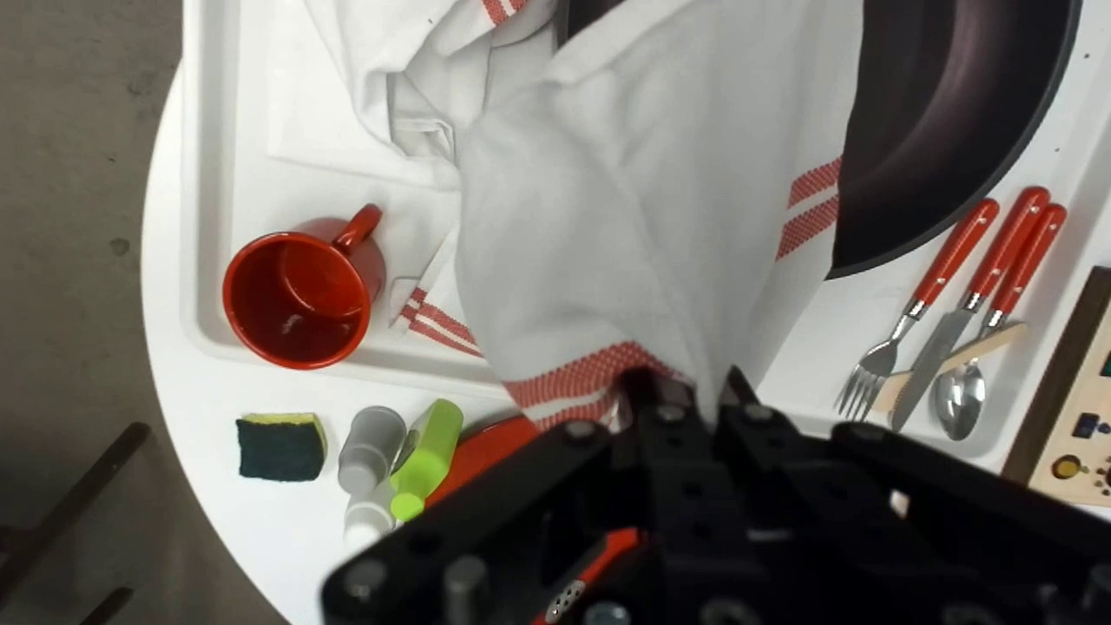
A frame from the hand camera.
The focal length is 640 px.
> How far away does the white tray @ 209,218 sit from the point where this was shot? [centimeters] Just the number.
45.1
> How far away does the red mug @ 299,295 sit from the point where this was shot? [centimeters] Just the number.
48.1
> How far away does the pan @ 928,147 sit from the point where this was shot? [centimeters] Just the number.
42.3
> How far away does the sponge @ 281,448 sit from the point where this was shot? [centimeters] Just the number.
51.2
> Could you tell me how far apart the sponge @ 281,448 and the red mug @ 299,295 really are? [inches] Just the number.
5.1
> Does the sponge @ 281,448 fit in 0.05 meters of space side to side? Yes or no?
No
